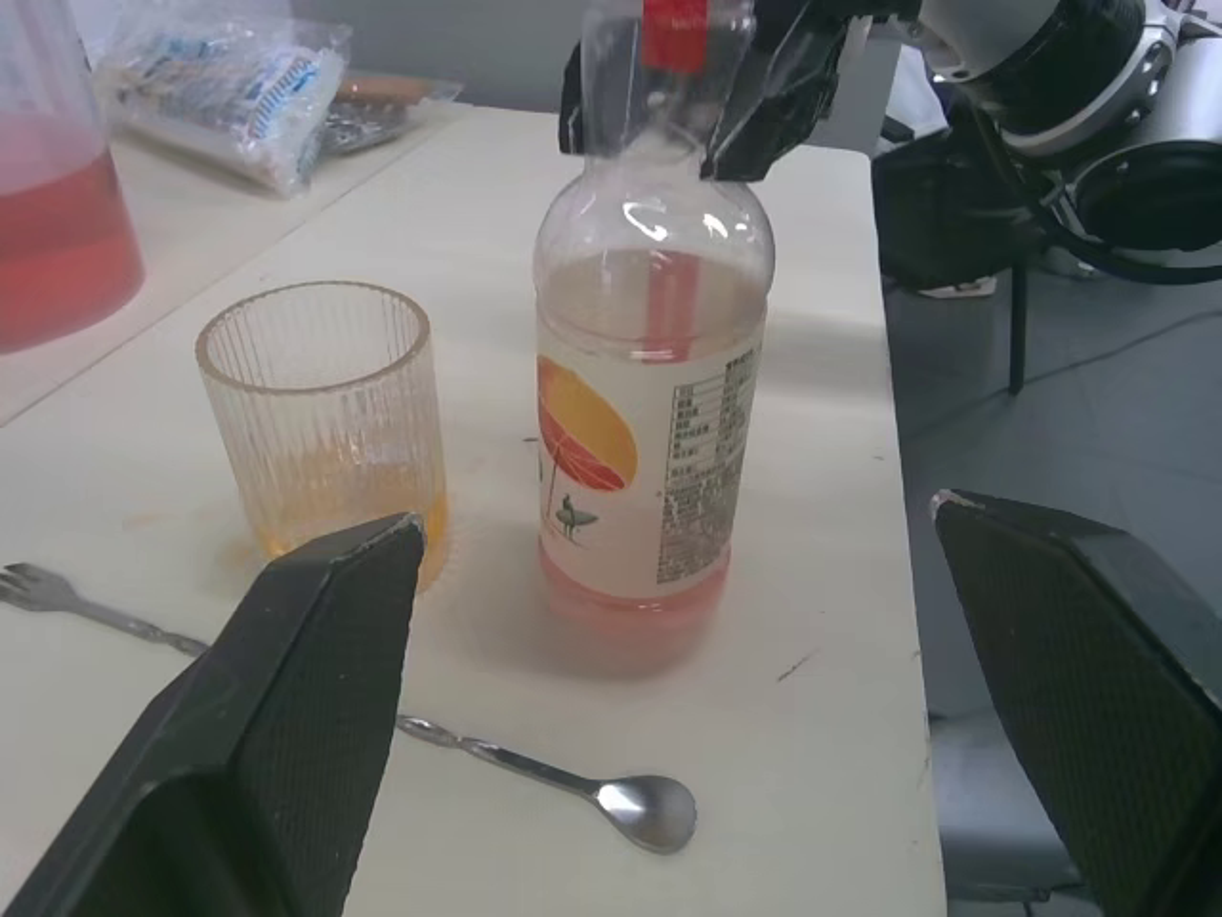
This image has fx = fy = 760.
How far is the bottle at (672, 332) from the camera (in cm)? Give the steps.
Real span ≈ 5.6 cm
Opposite edges: (539, 332), (760, 332)
Apparent span = 760 - 539 = 221 px
Distance from the camera = focal length × real span / apparent span = 760 × 5.6 / 221 = 19.3 cm
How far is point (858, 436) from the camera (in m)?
0.353
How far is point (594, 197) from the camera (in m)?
0.178
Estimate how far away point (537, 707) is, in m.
0.238
